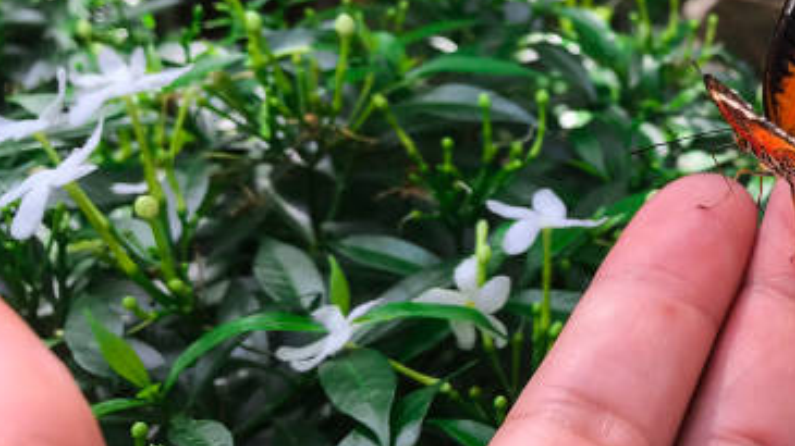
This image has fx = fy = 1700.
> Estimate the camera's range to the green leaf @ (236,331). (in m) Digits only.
0.403
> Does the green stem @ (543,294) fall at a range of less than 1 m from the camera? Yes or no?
yes
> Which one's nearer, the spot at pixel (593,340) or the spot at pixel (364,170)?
spot at pixel (593,340)
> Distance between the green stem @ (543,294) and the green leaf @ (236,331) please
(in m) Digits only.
0.075
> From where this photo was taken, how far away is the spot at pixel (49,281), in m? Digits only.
0.436
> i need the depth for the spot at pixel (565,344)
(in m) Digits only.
0.414
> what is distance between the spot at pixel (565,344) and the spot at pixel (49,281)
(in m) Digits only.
0.135
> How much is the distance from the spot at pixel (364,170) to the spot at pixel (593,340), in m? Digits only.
0.100
